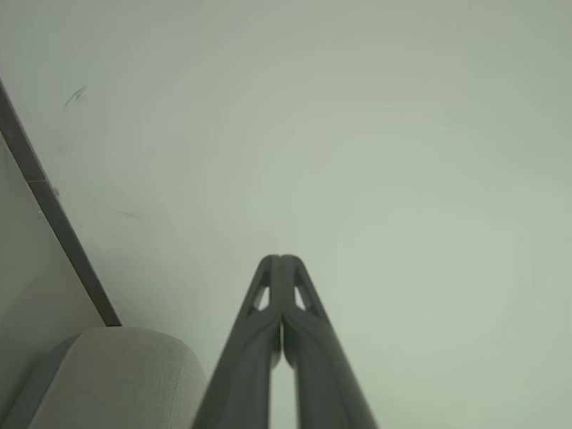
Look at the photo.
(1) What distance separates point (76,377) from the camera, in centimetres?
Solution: 52.7
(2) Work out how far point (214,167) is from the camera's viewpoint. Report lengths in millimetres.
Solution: 575
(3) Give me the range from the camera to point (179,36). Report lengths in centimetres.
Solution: 49.8
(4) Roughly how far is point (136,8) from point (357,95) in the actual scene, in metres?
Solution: 0.327
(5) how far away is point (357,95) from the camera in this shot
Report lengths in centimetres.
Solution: 50.2
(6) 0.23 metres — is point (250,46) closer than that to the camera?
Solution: No
